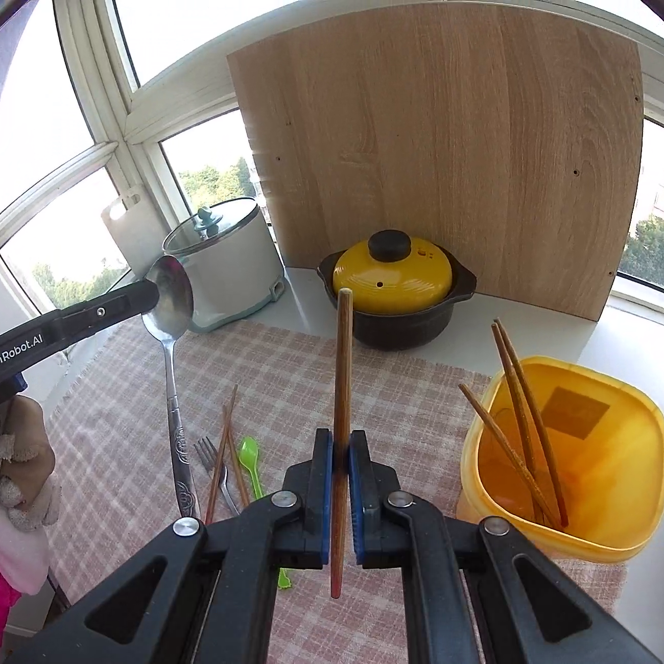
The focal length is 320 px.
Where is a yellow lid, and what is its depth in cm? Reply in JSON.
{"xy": [395, 273], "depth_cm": 33.1}
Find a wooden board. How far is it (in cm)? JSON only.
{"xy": [480, 130], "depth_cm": 26.4}
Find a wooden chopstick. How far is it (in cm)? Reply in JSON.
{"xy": [508, 344], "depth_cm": 16.5}
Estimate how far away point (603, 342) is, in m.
0.32
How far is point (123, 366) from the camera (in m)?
0.49
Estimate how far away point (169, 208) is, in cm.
67.7
